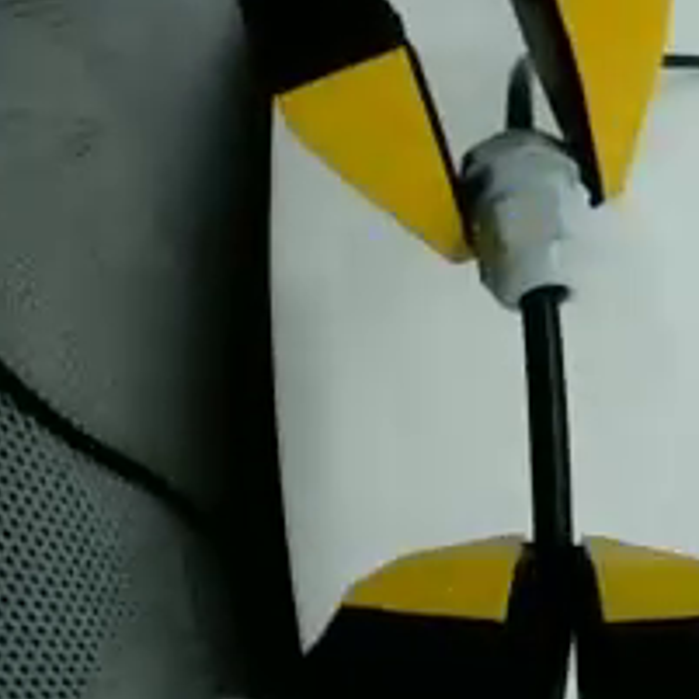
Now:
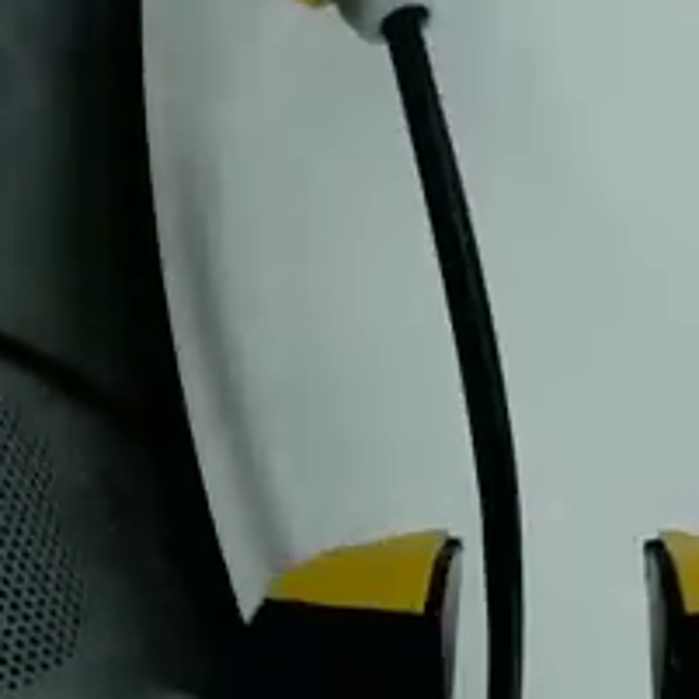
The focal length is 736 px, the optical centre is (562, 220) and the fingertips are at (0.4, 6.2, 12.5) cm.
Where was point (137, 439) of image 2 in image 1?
[206, 537]
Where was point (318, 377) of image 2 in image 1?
[415, 531]
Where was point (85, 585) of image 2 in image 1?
[131, 650]
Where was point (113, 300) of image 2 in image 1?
[211, 423]
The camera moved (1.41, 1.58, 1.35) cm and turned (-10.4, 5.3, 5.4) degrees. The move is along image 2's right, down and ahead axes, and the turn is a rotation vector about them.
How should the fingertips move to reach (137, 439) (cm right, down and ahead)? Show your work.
Match in image 1: (206, 537)
Lens distortion: too large to triangulate
Depth by eye ≈ 17.3 cm
Right of the camera ≈ -11.8 cm
Down from the camera ≈ 6.1 cm
From the fingertips = (right, down, depth) - fingertips = (-11.8, 6.1, 17.3) - (0.4, 6.2, 12.5) = (-12.2, -0.1, 4.8) cm
Would the fingertips close on that exact spot? no
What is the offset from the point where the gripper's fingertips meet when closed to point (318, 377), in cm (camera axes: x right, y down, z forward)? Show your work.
Match in image 1: (415, 531)
Lens distortion: too large to triangulate
Depth by eye ≈ 19.2 cm
Right of the camera ≈ -6.8 cm
Down from the camera ≈ 4.3 cm
From the fingertips = (right, down, depth) - fingertips = (-6.8, 4.3, 19.2) - (0.4, 6.2, 12.5) = (-7.2, -1.9, 6.7) cm
Would the fingertips close on that exact spot? no
